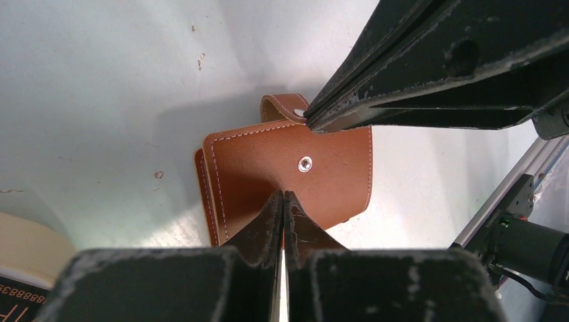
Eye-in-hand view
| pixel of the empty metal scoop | not found |
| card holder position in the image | <288, 174> |
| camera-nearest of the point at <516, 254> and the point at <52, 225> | the point at <52, 225> |
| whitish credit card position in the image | not found |
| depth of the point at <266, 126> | 5.4 inches |
